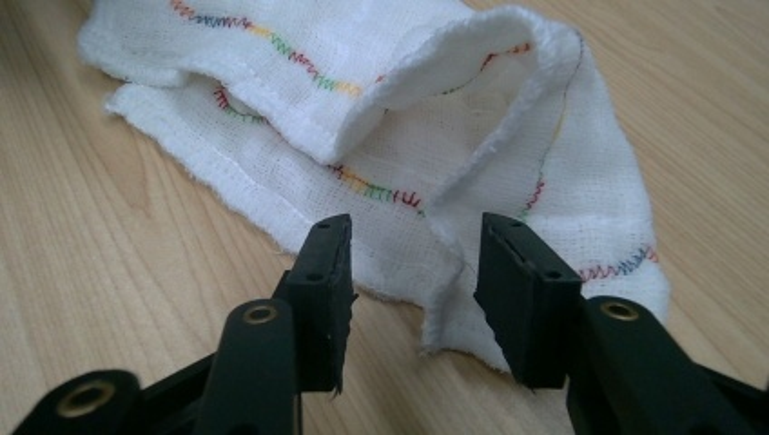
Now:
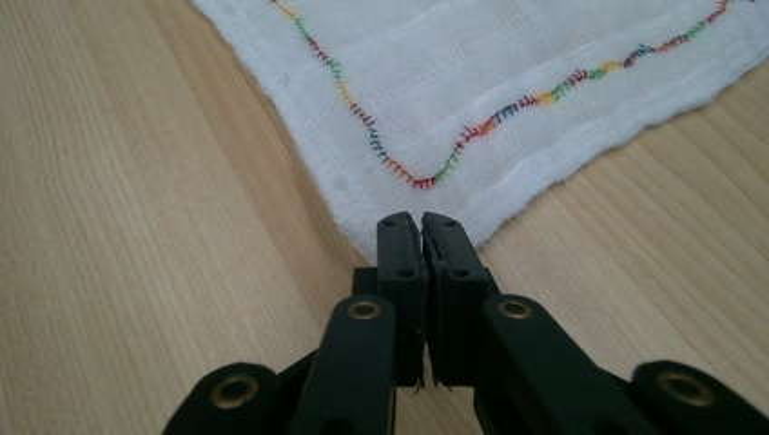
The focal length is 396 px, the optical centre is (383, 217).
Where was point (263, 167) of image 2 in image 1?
hidden
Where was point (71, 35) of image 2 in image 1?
out of view
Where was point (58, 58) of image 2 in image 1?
out of view
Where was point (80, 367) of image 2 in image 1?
out of view
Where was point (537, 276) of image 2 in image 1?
out of view
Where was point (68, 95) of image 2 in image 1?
out of view
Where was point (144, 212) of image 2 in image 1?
out of view
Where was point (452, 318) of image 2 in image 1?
on the gripper
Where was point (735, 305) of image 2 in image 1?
out of view
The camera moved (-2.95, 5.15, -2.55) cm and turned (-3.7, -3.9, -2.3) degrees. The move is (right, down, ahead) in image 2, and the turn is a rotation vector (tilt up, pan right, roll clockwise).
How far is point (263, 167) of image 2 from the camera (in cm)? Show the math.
Same point in image 1: hidden, so can't triangulate
Depth by eye ≈ 13.6 cm
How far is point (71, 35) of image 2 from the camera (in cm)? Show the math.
Same point in image 1: out of view, so can't triangulate
Depth by eye ≈ 15.6 cm
